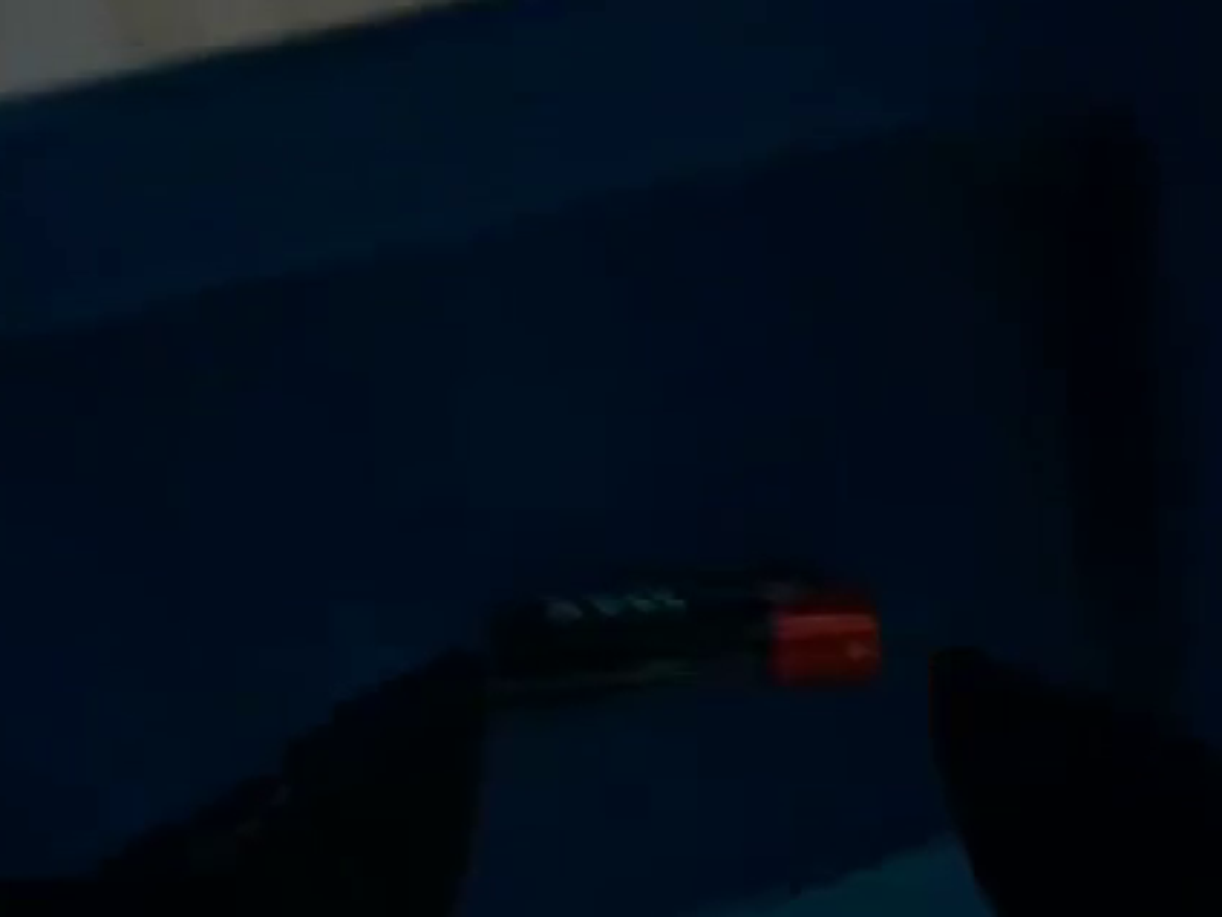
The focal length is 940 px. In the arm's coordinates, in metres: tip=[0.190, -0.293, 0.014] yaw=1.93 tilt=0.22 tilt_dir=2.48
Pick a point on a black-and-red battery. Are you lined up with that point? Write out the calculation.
Black-and-red battery: at (652, 632)
Going straight down, the gripper lands at: (657, 615)
Offset right in the picture ≈ -0.001 m
Offset up in the picture ≈ -0.003 m
Picture right, in the arm's axes = (cos(yaw), sin(yaw)) = (cos(1.93), sin(1.93)) = (-0.352, 0.936)
Picture up, in the arm's axes = (-sin(yaw), cos(yaw)) = (-0.936, -0.352)
Move = offset right × picture right + offset up × picture up = -0.001 × (-0.352, 0.936) + (-0.003) × (-0.936, -0.352) = (0.003, 0.000) m
New position = tip + move = (0.190, -0.293) + (0.003, 0.000) = (0.193, -0.293) m
Length of the move = √(0.003² + 0.000²) = 0.003 m
Lined up (within 0.02 m)? 0.003 < 0.02, so yes
